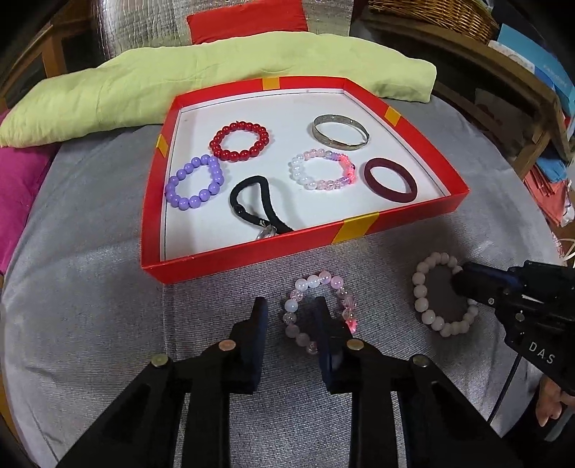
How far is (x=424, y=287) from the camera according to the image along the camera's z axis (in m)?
0.125

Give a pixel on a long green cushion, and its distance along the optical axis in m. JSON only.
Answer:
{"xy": [214, 80], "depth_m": 0.231}

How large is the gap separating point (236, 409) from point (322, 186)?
16.4cm

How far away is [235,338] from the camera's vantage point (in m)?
0.083

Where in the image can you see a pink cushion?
[18,187]

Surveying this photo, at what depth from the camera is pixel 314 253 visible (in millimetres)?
144

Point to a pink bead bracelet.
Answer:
[325, 278]

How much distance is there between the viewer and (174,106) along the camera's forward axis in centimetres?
21.6

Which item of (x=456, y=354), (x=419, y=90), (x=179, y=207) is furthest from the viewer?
(x=419, y=90)

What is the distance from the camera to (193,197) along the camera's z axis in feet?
0.512

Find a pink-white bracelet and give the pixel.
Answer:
[319,175]

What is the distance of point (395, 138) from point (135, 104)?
343 millimetres

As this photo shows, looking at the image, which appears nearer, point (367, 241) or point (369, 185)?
point (367, 241)

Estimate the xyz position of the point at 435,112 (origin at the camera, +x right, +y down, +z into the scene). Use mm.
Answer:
(320, -288, 328)

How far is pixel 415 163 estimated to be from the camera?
0.195 metres

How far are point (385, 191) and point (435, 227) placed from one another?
0.055 meters

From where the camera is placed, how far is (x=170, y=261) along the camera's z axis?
0.111 meters

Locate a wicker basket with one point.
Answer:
(431, 14)

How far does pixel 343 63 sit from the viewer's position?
27.3 centimetres

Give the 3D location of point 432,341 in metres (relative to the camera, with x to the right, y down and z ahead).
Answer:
(0.095, 0.061, 0.111)

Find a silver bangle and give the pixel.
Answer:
(340,136)

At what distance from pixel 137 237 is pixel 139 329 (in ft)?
0.247
